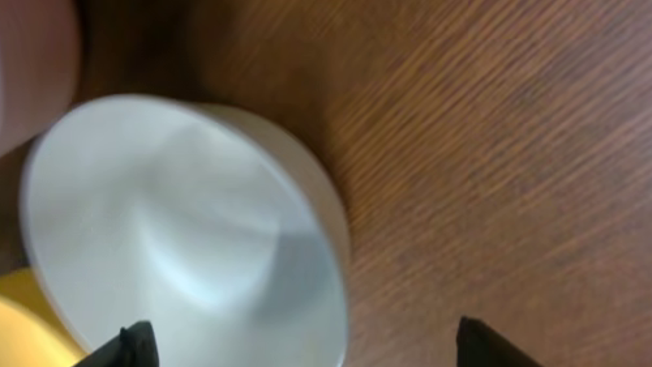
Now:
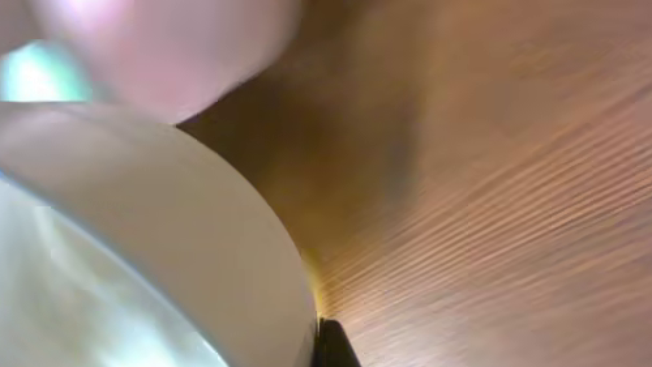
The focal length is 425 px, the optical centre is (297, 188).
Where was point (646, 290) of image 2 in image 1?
[402, 289]
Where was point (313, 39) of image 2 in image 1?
[90, 94]
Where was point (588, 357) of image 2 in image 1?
[378, 354]
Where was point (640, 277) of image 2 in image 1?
[396, 279]
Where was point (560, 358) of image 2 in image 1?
[359, 361]
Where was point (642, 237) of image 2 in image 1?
[389, 245]
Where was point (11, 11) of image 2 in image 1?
out of view
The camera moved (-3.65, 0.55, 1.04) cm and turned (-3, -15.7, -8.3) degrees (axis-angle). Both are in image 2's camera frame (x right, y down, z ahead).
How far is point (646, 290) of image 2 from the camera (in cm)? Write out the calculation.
Match in image 1: (402, 289)
Lens distortion: small
With the camera's turn undone = (402, 289) rotated by (3, 15.7, 8.3) degrees = (519, 300)
Shift in x = 519 - 646 = -127 px
Pixels from centre = 519 - 297 = 222 px
Depth = (focal length · move right - pixels from centre · move ahead) / shift = (425 · (-3.65) - 222 · 1.04) / (-127) = (-1551.25 - 230.88) / (-127) = -1782.13 / (-127) = 14.0 cm
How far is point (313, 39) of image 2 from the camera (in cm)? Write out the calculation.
Match in image 1: (90, 94)
Lens distortion: small
With the camera's turn undone = (90, 94) rotated by (3, 15.7, 8.3) degrees = (234, 60)
Shift in x = 234 - 313 = -79 px
Pixels from centre = 234 - 297 = -63 px
Depth = (focal length · move right - pixels from centre · move ahead) / shift = (425 · (-3.65) - (-63) · 1.04) / (-79) = (-1551.25 - (-65.52)) / (-79) = -1485.73 / (-79) = 18.8 cm
